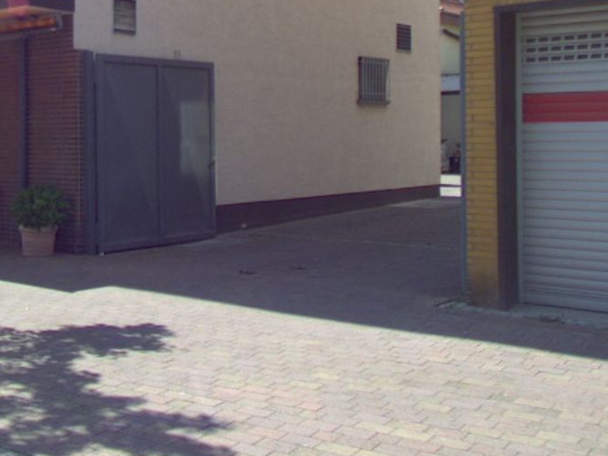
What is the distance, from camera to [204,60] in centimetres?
1305

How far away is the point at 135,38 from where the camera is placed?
11831 millimetres

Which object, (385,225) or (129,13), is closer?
(129,13)

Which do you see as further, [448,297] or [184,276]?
[184,276]

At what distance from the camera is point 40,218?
10689mm

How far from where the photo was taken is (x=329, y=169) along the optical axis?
52.5 feet

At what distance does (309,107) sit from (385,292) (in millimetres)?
6845

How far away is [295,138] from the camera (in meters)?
15.1

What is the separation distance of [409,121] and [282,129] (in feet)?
14.0

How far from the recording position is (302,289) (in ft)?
30.1

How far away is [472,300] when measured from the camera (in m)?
8.64

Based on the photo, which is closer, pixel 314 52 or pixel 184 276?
pixel 184 276

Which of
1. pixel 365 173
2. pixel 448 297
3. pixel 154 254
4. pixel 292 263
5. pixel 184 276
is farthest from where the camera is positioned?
pixel 365 173

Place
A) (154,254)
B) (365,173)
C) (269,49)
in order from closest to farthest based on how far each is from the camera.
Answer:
(154,254) < (269,49) < (365,173)

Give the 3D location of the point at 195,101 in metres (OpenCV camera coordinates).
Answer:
(-1.46, -1.68, 12.70)

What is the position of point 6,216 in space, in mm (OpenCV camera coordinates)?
(-3890, -112, 11779)

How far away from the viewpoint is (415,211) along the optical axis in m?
17.1

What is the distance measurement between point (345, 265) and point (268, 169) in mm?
4045

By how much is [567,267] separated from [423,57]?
1101 cm

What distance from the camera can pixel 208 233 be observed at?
13.1 meters

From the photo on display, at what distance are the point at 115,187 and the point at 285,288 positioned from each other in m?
3.24

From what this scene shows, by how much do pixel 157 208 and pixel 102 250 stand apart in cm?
110

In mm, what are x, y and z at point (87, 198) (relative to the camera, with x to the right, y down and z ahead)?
(-2642, -328, 11149)
